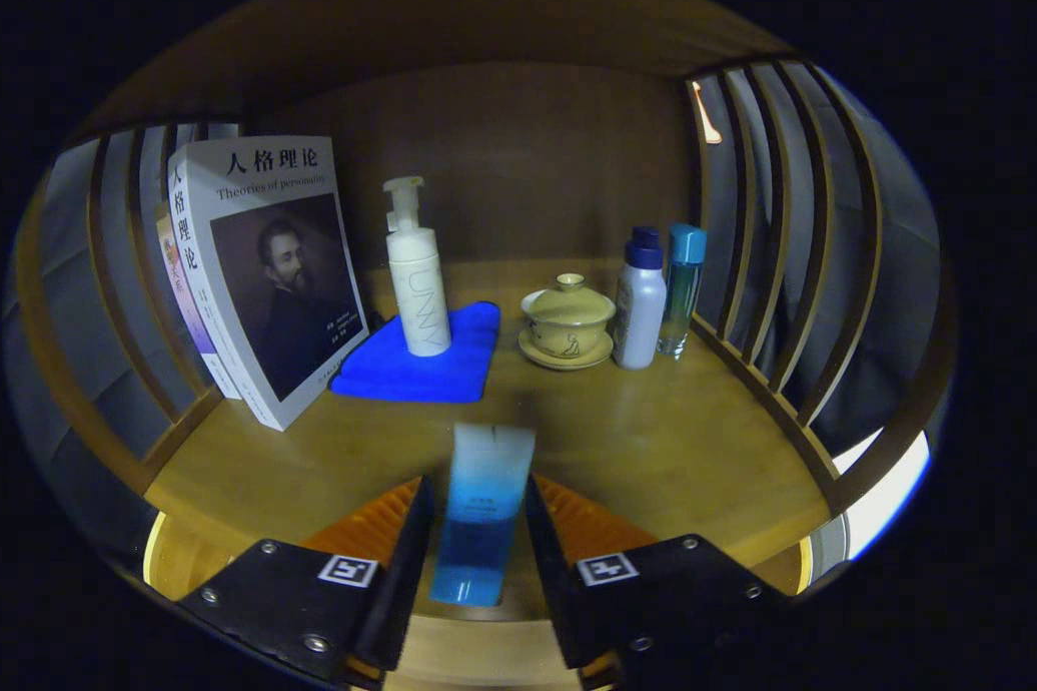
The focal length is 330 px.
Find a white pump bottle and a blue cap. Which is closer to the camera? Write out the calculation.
White pump bottle: pixel (417, 276), depth ≈ 27.1 cm
Blue cap: pixel (645, 256), depth ≈ 22.7 cm
Comparison: 22.7 < 27.1
Answer: blue cap
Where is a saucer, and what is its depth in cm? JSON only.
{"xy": [569, 363], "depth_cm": 27.3}
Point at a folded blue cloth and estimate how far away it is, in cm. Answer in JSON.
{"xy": [416, 366], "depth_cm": 28.2}
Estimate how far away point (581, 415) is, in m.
0.234
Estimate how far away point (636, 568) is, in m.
0.057
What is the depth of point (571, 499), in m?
0.115
